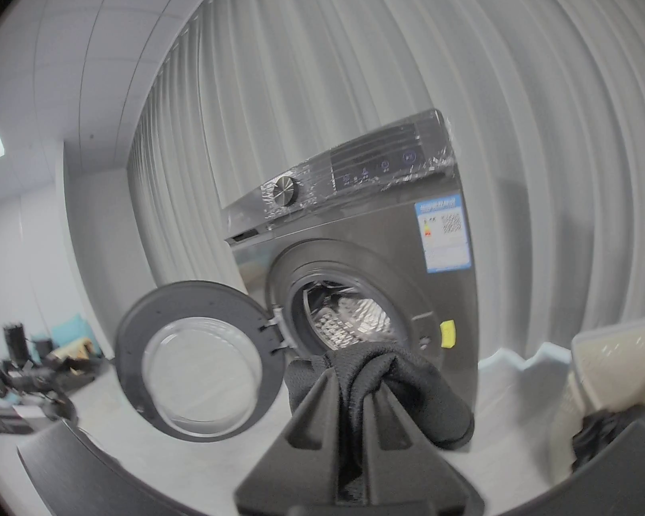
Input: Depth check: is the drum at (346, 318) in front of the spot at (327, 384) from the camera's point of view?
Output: no
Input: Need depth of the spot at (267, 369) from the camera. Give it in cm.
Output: In camera coordinates, the spot at (267, 369) has a depth of 53.9 centimetres.
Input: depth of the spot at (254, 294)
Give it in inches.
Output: The spot at (254, 294) sits 23.9 inches from the camera.
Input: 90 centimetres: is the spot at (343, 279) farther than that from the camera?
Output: no
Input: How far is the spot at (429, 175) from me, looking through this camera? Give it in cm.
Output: The spot at (429, 175) sits 25.9 centimetres from the camera.
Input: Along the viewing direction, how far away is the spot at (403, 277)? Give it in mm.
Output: The z-distance from the camera to the spot at (403, 277) is 334 millimetres.
